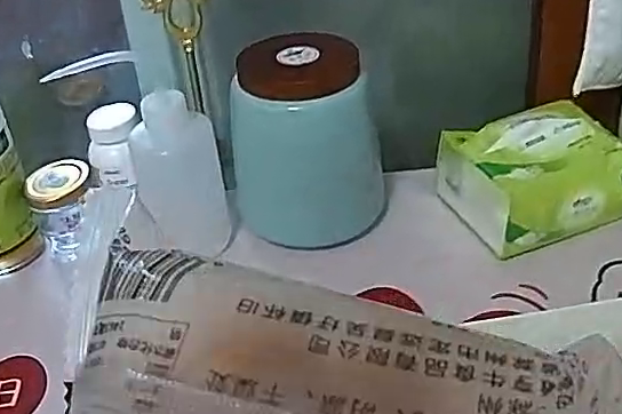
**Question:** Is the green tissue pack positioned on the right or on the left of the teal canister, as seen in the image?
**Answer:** Right.

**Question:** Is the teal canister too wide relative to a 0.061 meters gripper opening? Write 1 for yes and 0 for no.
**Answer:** 1

